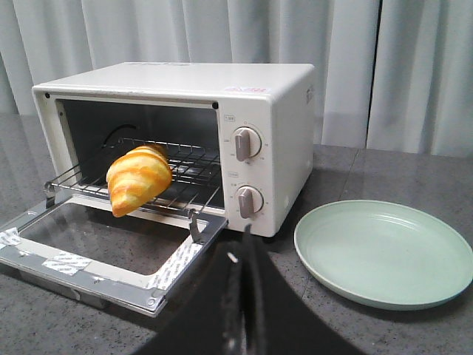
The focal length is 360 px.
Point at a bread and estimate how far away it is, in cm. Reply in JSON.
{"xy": [140, 174], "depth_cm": 44.3}
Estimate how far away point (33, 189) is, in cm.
67.8
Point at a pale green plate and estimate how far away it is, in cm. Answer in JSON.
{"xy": [386, 255], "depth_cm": 44.4}
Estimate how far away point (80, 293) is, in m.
0.403
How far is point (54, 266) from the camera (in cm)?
41.2
